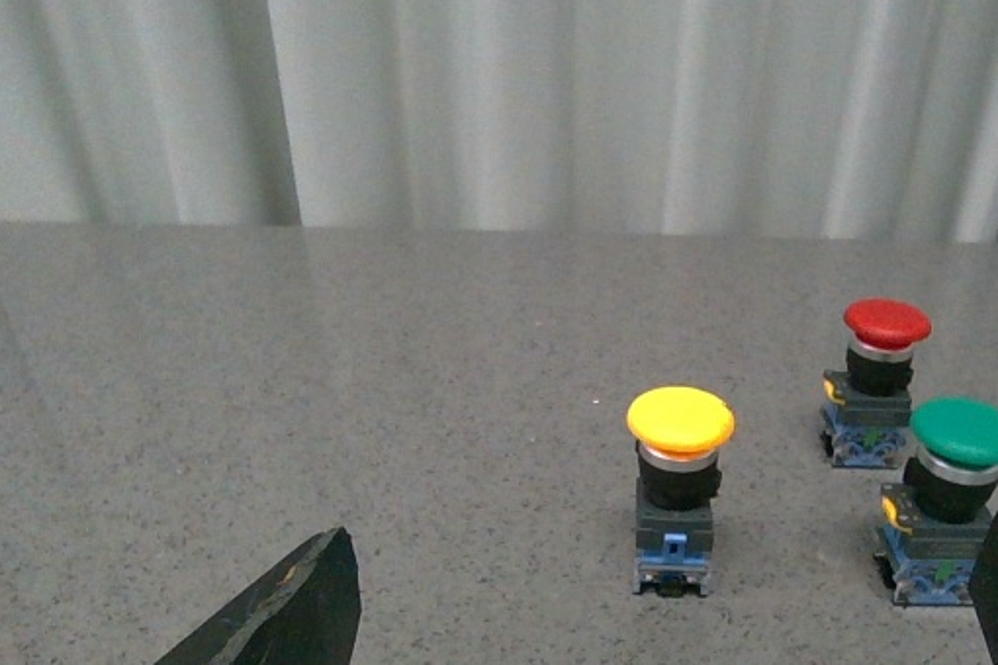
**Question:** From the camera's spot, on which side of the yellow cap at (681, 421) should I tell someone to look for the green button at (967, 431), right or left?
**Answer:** Right

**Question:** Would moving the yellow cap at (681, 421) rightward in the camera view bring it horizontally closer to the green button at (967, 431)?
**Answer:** Yes

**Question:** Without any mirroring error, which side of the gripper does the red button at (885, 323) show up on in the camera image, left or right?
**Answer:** Right

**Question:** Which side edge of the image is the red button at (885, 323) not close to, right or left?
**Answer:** Left

